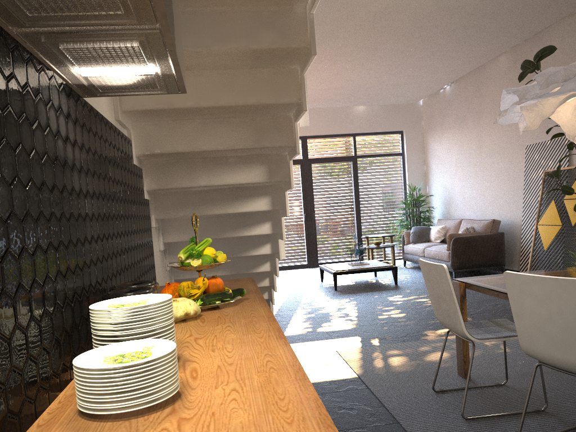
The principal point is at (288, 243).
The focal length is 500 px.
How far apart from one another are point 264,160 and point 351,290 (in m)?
4.97

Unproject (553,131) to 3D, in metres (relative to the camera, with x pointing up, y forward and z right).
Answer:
(1.56, 6.95, 3.70)

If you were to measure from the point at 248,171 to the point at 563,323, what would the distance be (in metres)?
1.84

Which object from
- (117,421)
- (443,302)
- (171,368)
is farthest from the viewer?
(443,302)

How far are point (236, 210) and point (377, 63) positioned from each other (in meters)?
5.21

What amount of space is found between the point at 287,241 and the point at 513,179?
192 inches

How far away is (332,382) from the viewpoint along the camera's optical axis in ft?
12.1

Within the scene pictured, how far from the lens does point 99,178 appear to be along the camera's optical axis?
5.92ft

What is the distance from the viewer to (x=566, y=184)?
6.05 metres

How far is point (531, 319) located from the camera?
92.8 inches

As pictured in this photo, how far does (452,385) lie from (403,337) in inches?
53.5

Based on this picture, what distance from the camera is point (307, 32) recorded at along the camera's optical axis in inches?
83.8

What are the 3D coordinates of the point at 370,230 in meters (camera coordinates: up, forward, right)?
(0.30, 11.34, 1.89)

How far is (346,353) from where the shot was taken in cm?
437

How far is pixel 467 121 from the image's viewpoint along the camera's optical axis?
30.4ft

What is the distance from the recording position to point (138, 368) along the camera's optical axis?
3.49 ft

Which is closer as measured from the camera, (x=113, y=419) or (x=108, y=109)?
(x=113, y=419)

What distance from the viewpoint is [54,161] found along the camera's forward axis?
131cm

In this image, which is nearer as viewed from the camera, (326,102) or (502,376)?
(502,376)

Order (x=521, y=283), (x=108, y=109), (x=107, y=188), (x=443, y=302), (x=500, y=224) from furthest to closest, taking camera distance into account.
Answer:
(x=500, y=224) > (x=443, y=302) > (x=521, y=283) > (x=108, y=109) > (x=107, y=188)

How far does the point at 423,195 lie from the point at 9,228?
991 cm

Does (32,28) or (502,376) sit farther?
(502,376)

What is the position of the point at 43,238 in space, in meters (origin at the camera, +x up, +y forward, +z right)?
(0.01, 1.18, -0.58)
